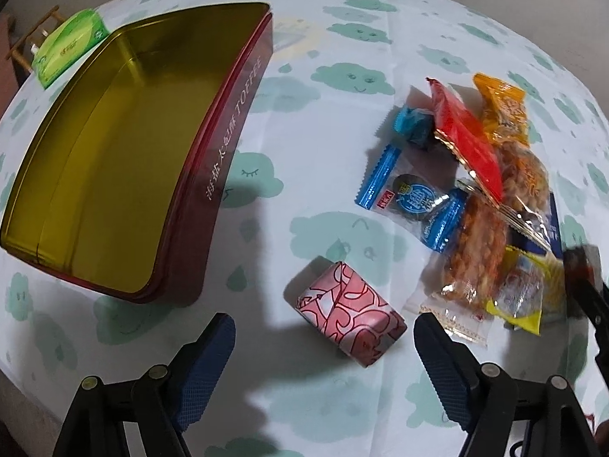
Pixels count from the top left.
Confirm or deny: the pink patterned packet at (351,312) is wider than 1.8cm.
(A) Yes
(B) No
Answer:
A
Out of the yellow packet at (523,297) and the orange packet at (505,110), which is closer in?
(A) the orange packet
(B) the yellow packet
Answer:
B
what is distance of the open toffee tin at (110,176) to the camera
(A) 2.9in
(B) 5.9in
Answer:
B
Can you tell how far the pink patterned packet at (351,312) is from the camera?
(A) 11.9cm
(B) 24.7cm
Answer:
A
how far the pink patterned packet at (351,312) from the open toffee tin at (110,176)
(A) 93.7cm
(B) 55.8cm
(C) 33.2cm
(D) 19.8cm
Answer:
D
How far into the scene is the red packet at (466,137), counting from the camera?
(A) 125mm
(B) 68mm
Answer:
A
